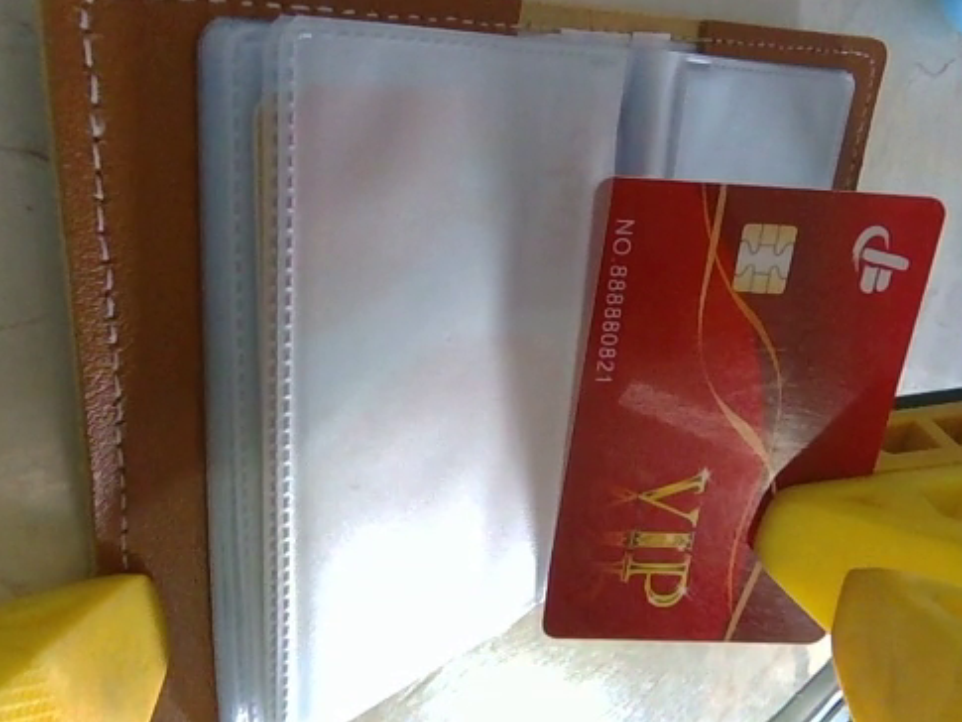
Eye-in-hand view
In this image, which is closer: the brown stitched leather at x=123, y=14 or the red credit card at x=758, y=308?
The brown stitched leather
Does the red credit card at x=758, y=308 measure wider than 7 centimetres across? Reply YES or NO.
NO
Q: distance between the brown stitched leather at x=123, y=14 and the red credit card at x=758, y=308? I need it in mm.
94 millimetres
